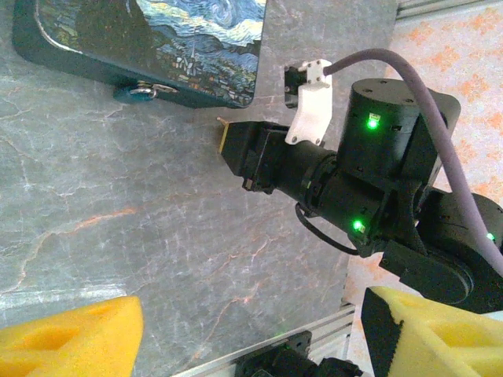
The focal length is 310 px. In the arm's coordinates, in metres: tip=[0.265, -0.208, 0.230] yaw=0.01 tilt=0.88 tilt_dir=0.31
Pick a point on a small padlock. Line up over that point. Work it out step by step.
Small padlock: at (141, 91)
Going straight down, the gripper lands at: (38, 196)
Gap right in the picture: about 0.074 m
Gap up in the picture: about 0.078 m
Picture right, in the arm's axes = (cos(yaw), sin(yaw)) = (cos(0.01), sin(0.01)) = (1.000, 0.010)
Picture up, in the arm's axes = (-sin(yaw), cos(yaw)) = (-0.010, 1.000)
Move = gap right * picture right + gap up * picture up = 0.074 * (1.000, 0.010) + 0.078 * (-0.010, 1.000) = (0.073, 0.079) m
New position = tip + move = (0.265, -0.208) + (0.073, 0.079) = (0.338, -0.129) m
Distance to move = sqrt(0.073^2 + 0.079^2) = 0.108 m
Lined up to begin with (within 0.02 m)? 0.108 >= 0.02, so no
